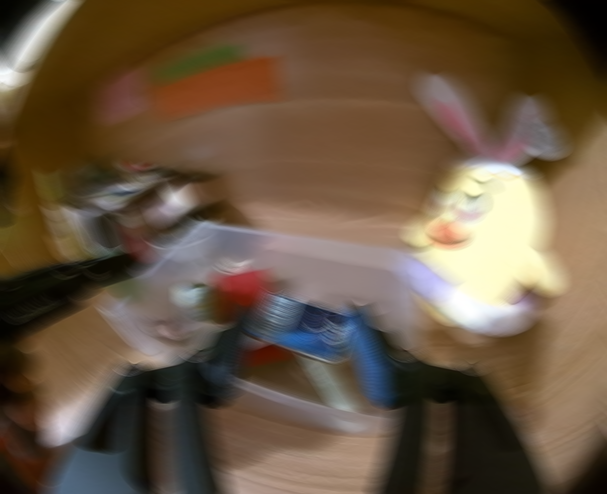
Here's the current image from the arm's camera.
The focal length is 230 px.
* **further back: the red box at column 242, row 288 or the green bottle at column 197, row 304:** the red box
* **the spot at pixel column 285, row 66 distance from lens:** 21.7 centimeters
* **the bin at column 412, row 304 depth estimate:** 16.6 centimeters
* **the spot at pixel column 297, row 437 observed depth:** 14.8 centimeters
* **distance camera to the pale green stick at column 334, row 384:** 16.0 centimeters
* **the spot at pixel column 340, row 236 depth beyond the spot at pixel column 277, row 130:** 7.0 centimeters
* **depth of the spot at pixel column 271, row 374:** 19.5 centimeters
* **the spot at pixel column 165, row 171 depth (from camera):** 32.2 centimeters
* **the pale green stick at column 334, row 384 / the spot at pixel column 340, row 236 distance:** 22.3 centimeters
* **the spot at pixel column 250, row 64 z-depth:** 22.0 centimeters
